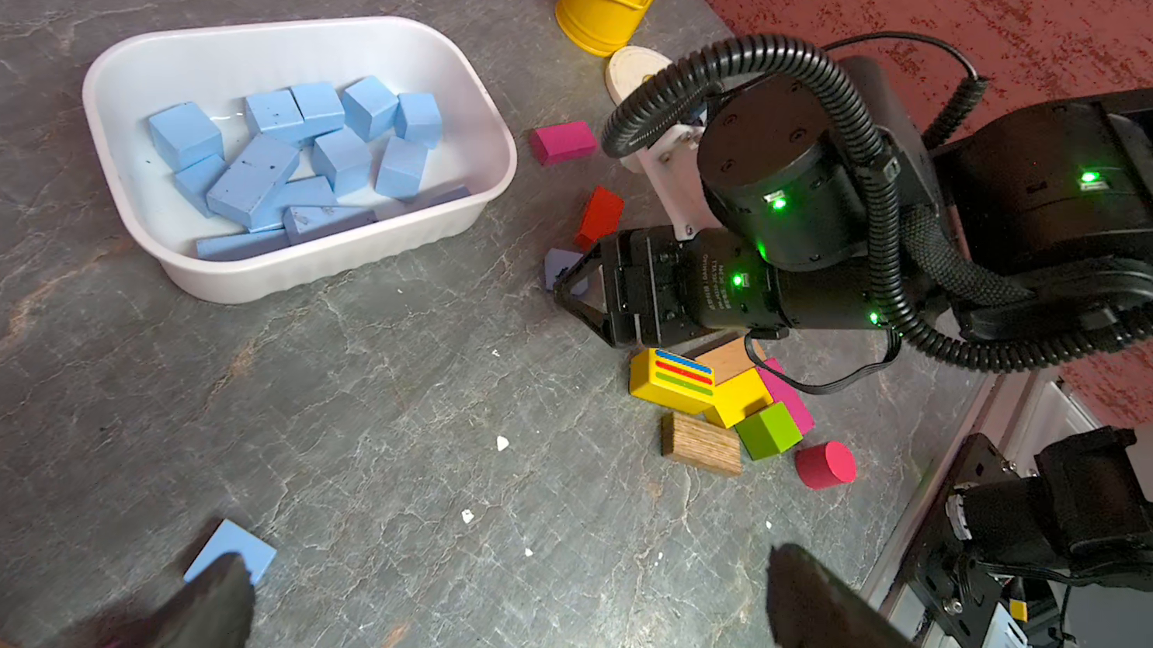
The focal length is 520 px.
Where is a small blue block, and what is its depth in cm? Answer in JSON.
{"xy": [187, 137], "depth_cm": 33.3}
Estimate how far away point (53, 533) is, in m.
0.250
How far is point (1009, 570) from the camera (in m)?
0.413
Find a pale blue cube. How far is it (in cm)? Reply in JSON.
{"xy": [420, 121], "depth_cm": 40.9}
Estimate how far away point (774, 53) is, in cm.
16.8
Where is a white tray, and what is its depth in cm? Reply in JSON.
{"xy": [213, 66], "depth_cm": 35.1}
